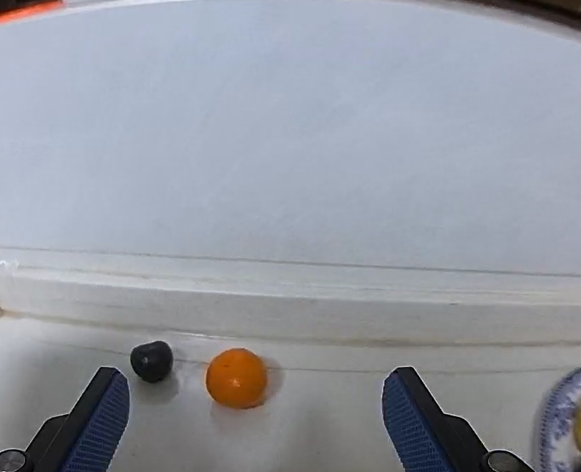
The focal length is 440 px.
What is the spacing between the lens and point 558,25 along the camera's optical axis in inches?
9.66

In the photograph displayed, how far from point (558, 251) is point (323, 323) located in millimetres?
192

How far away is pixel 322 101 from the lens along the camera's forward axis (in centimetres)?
25.0

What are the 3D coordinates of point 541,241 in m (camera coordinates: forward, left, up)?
(0.291, -0.188, -0.003)

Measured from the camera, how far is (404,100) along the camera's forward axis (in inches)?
9.72

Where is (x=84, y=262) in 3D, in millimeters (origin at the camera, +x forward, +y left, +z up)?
(314, 158, -20)

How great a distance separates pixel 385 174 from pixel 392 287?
0.278 ft

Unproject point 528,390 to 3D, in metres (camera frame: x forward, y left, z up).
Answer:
(0.282, -0.181, -0.113)

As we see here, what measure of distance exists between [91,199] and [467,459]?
0.28 metres

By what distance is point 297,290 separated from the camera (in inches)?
12.10

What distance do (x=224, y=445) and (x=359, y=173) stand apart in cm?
18.8

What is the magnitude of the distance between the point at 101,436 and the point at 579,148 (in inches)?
12.34

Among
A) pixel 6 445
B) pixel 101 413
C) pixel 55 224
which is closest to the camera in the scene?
pixel 101 413

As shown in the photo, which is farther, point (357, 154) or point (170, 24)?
point (357, 154)

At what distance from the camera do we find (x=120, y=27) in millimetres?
227

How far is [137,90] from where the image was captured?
248 millimetres

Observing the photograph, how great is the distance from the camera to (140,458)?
0.751ft

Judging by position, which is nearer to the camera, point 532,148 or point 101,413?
point 101,413

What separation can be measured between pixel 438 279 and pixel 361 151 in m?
0.11

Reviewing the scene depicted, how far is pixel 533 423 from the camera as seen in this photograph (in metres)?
0.26

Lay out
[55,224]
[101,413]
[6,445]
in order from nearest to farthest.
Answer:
1. [101,413]
2. [6,445]
3. [55,224]

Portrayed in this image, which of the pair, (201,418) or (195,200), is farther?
(195,200)

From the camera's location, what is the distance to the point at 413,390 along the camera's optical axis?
0.10 metres
